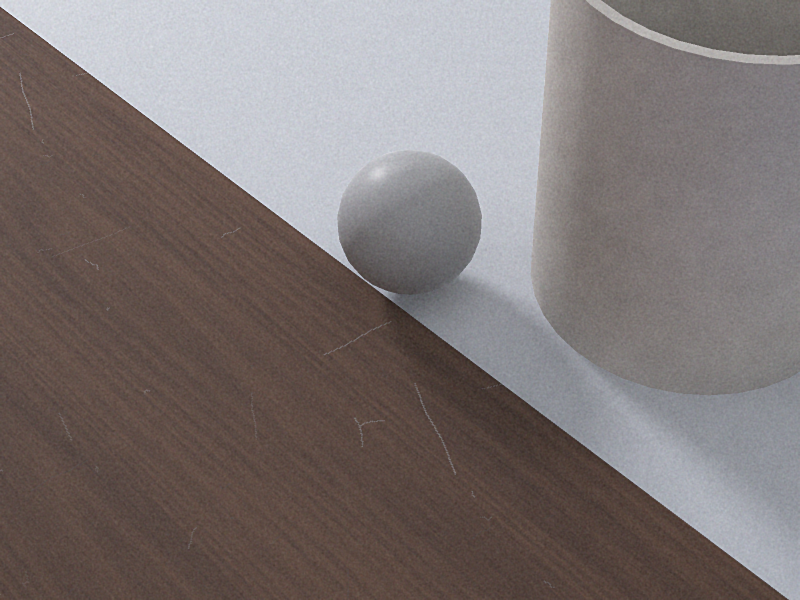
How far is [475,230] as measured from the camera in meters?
0.370

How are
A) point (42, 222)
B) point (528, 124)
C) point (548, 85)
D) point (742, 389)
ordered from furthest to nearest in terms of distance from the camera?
point (528, 124)
point (42, 222)
point (742, 389)
point (548, 85)

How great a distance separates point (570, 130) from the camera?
1.083 ft

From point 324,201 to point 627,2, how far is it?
0.109 metres

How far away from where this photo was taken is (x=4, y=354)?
374 mm

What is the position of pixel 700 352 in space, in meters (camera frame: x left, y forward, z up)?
(-0.077, 0.351, -0.013)

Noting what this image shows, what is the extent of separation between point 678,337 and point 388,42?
6.89 inches

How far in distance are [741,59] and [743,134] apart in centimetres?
1.9

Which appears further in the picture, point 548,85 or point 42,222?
point 42,222

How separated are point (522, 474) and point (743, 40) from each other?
0.138 m

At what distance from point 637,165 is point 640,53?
0.030 meters

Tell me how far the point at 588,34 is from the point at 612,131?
0.024 m

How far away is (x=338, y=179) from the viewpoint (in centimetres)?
42.4

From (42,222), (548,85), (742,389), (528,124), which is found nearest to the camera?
(548,85)

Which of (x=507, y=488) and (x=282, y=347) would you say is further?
(x=282, y=347)

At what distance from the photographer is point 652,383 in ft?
1.192

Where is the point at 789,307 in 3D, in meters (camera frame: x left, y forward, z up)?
(-0.097, 0.342, -0.002)

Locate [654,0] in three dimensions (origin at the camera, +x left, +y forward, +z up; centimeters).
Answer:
(-6.9, 37.3, 8.1)

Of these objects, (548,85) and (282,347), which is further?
(282,347)

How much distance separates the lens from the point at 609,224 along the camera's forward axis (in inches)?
13.16

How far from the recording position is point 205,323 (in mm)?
381

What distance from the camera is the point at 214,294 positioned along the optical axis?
389mm

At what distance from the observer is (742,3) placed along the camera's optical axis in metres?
0.374
